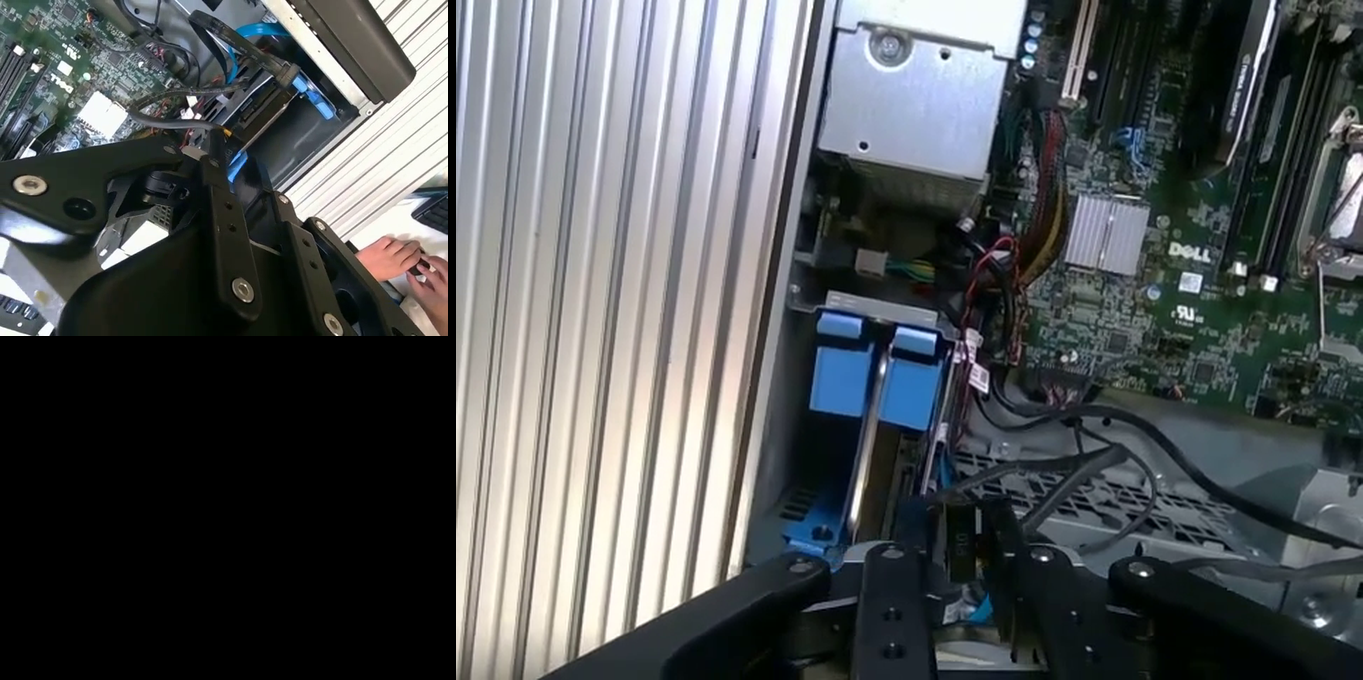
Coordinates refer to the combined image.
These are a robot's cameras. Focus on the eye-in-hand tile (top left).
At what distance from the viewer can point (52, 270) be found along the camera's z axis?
0.062m

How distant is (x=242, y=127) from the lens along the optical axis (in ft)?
0.742

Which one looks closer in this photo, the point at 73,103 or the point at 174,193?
the point at 174,193

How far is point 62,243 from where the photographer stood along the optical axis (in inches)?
2.52

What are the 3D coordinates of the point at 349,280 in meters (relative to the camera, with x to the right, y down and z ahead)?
(0.044, 0.040, 0.097)

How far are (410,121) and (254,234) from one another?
1.248 feet

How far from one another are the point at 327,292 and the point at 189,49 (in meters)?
0.310

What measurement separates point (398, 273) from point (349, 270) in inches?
26.63

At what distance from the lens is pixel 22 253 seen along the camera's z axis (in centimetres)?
6.1

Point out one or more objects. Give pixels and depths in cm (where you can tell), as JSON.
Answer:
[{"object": "plug", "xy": [281, 72], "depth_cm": 16.1}, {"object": "blue cable", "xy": [258, 32]}]

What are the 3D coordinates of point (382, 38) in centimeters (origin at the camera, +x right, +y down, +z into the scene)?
(10.8, -8.6, 18.5)

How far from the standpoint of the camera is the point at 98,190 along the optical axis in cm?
7.5

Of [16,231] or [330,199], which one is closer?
[16,231]

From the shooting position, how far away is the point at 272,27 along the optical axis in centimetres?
18.1

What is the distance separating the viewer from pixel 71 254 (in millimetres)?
67

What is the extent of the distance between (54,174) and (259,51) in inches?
5.12

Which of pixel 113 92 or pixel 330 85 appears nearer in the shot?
pixel 330 85

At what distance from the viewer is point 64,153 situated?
80 millimetres
